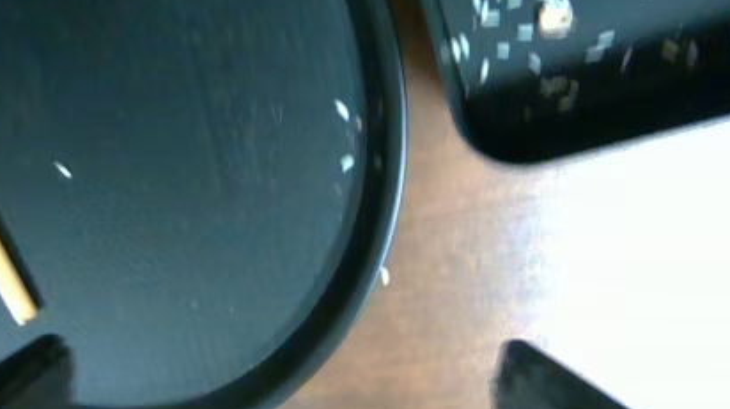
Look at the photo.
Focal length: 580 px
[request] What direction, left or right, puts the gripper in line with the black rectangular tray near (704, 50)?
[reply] right
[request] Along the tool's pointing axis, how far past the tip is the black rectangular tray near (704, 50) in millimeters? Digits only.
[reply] 149
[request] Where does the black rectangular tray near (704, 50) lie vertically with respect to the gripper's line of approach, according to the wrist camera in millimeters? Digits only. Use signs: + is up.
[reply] +16
